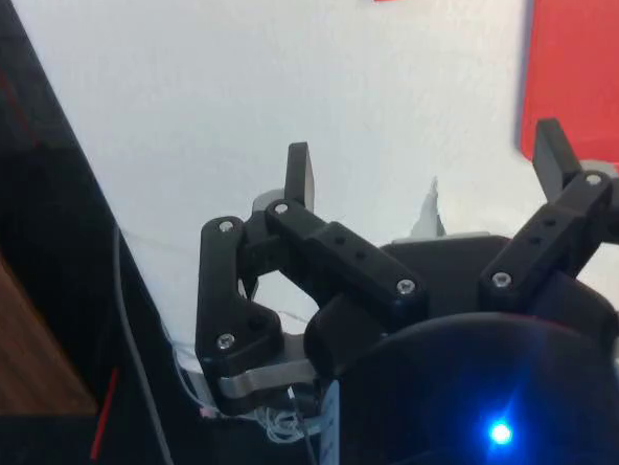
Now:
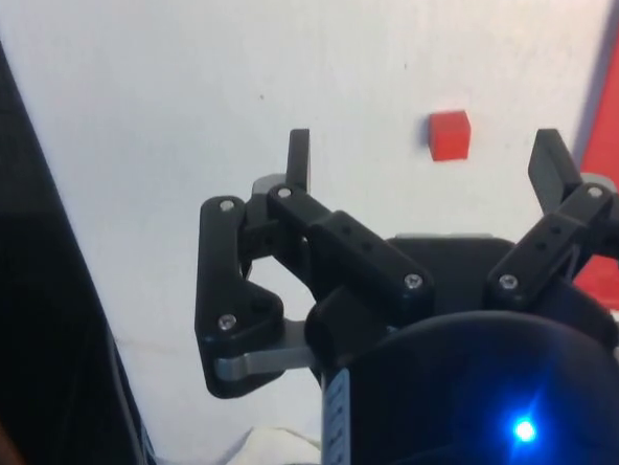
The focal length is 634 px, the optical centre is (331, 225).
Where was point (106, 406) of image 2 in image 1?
[148, 318]
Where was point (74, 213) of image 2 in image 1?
[53, 80]
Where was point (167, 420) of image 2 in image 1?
[178, 306]
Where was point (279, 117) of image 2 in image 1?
out of view
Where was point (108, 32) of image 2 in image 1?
out of view
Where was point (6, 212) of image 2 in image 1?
[69, 151]
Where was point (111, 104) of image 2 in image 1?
out of view
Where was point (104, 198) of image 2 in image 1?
[76, 64]
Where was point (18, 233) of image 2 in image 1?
[79, 170]
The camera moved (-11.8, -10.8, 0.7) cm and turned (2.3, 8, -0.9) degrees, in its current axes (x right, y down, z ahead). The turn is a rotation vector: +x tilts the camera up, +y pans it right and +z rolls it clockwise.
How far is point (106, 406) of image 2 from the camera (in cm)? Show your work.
Same point in image 1: (148, 318)
Lens distortion: small
Without the rotation = (148, 318) rotated by (-2.3, -8, 0.9) degrees = (44, 346)
Shift in x = 44 − 106 = -62 px
Pixels from centre = 44 − 331 = -287 px
Depth = (focal length × move right − pixels from centre × move ahead) / shift = (634 × (-11.8) − (-287) × 0.7) / (-62) = (-7481.2 − (-200.9)) / (-62) = -7280.3 / (-62) = 117.4 cm
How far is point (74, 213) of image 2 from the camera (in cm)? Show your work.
Same point in image 1: (53, 80)
Lens distortion: small
Without the rotation = (53, 80) rotated by (-2.3, -8, 0.9) degrees = (-55, 91)
Shift in x = -55 − 74 = -129 px
Pixels from centre = -55 − 331 = -386 px
Depth = (focal length × move right − pixels from centre × move ahead) / shift = (634 × (-11.8) − (-386) × 0.7) / (-129) = (-7481.2 − (-270.2)) / (-129) = -7211 / (-129) = 55.9 cm
